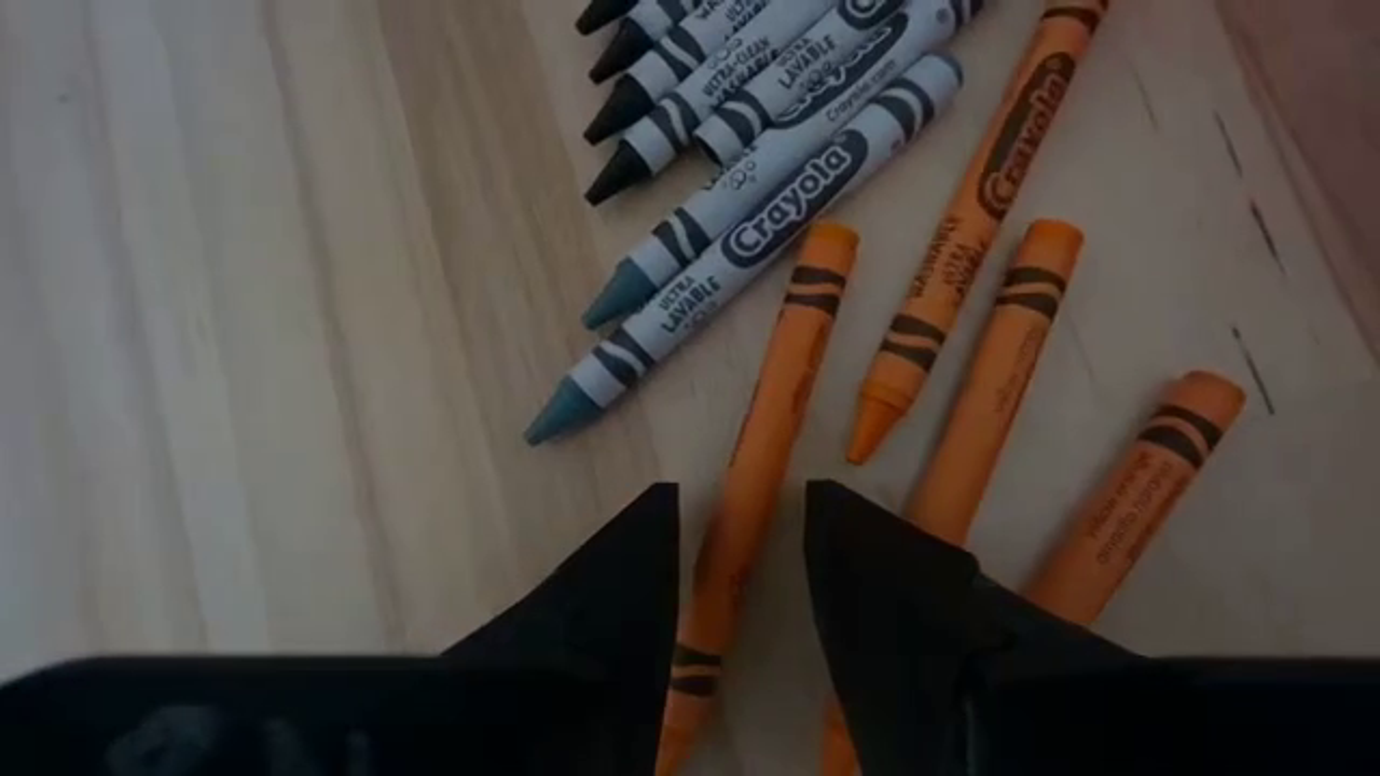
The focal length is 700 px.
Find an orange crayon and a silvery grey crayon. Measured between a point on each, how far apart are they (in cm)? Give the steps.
Orange crayon: pixel (1118, 520), depth ~ 9.6 cm
Silvery grey crayon: pixel (870, 141), depth ~ 10.6 cm
Gap in the image plane ~ 6.4 cm
Depth gap = 10.6 - 9.6 = 1.0 cm
Straight-line distance = sqrt(gap in the image plane**2 + depth gap**2) = sqrt(6.4**2 + 1.0**2) = 6.5 cm
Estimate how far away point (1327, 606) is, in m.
0.093
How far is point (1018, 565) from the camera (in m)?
0.099
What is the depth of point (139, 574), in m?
0.117
